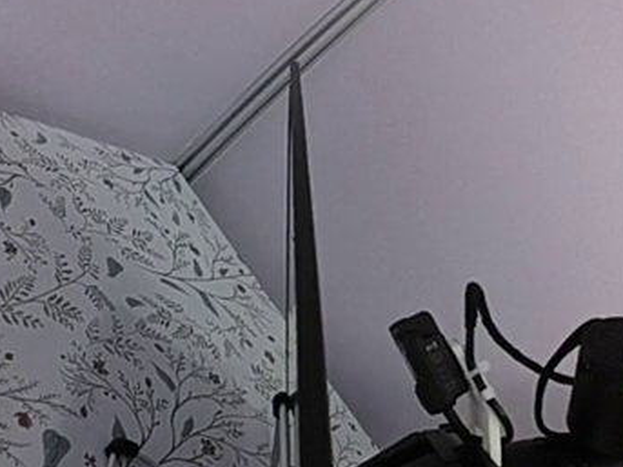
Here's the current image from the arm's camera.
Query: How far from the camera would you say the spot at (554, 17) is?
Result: approx. 73.4 cm
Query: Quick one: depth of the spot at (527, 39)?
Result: approx. 74.5 cm
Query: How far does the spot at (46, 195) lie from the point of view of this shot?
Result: approx. 52.5 cm
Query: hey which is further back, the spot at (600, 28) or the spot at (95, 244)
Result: the spot at (600, 28)
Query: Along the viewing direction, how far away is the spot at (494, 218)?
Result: approx. 74.0 cm
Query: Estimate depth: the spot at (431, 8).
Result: approx. 79.8 cm
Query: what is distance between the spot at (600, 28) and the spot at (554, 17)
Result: approx. 6.1 cm
